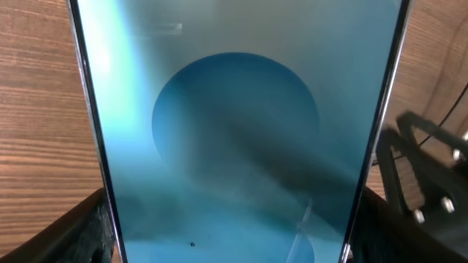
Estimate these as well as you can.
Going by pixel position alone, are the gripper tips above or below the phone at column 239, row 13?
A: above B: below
B

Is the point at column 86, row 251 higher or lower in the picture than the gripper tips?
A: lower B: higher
A

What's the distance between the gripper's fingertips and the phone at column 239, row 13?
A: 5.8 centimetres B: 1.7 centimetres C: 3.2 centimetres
A

